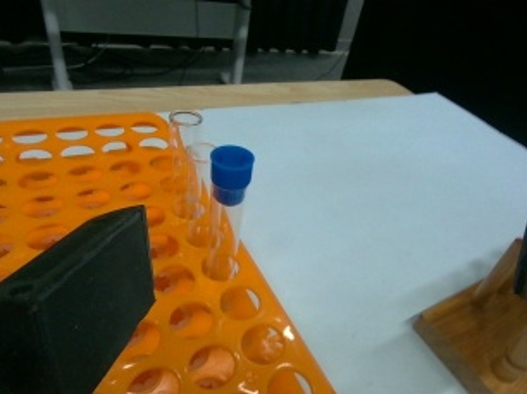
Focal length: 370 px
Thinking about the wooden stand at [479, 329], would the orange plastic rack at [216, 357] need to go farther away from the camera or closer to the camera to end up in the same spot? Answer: farther
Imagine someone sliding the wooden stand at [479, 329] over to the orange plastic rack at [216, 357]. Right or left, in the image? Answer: left
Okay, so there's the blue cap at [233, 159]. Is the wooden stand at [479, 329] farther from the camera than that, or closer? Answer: farther
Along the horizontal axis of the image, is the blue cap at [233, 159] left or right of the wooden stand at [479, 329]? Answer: left
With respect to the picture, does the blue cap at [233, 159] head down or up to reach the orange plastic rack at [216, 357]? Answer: down
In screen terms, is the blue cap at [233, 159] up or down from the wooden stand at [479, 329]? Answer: up
